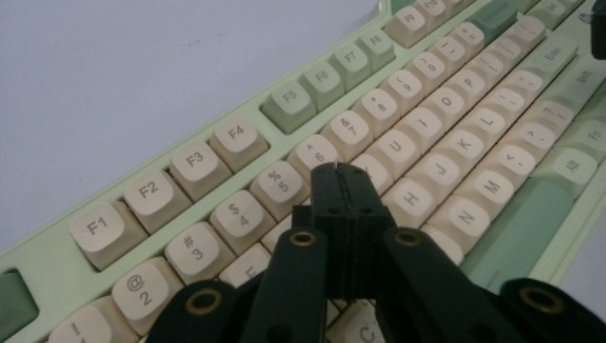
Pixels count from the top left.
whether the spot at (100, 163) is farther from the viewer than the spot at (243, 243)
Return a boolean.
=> true
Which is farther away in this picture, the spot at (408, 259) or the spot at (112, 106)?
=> spot at (112, 106)
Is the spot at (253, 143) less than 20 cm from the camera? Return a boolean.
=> true
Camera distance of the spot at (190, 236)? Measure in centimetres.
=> 10.3
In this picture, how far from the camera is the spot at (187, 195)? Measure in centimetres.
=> 11.6
